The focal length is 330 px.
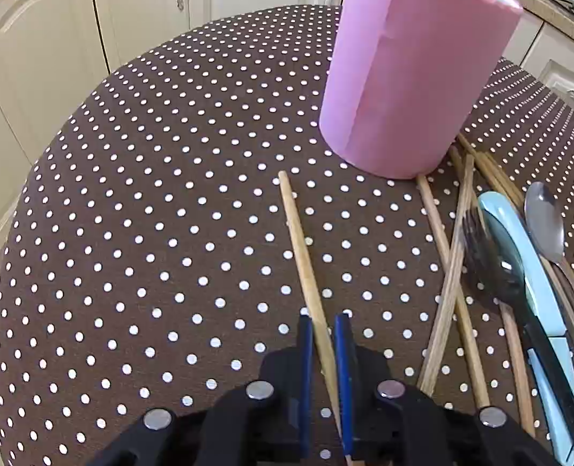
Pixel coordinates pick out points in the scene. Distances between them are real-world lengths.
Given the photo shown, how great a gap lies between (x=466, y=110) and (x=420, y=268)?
84 millimetres

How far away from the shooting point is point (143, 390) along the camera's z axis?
109 mm

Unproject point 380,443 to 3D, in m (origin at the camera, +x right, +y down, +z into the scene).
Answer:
(0.020, 0.048, 0.062)

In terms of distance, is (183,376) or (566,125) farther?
(566,125)

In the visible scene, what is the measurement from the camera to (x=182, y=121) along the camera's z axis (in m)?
0.188

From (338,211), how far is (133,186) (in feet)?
0.350

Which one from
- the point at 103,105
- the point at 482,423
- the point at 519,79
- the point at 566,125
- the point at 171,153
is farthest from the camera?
the point at 519,79

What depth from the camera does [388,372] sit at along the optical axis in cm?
8.4

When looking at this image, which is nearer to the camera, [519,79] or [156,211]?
[156,211]

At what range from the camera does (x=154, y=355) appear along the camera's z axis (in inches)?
4.60

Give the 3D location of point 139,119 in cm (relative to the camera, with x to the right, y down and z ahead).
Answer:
(-9.5, -7.2, 18.6)

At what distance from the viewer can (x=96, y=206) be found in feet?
0.496

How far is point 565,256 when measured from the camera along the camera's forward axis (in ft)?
0.510

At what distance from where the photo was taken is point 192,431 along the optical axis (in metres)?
0.067

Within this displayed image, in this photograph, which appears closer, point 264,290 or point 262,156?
point 264,290

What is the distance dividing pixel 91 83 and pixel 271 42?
1.066 m

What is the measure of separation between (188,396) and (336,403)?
0.056 metres

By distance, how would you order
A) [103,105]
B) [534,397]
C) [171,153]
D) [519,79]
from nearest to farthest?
1. [534,397]
2. [171,153]
3. [103,105]
4. [519,79]

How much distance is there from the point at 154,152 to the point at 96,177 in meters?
0.036

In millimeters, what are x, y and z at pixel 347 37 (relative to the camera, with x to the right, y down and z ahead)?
(26, -91, 132)

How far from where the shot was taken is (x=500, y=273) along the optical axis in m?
0.131

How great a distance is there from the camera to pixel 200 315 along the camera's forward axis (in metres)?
0.128
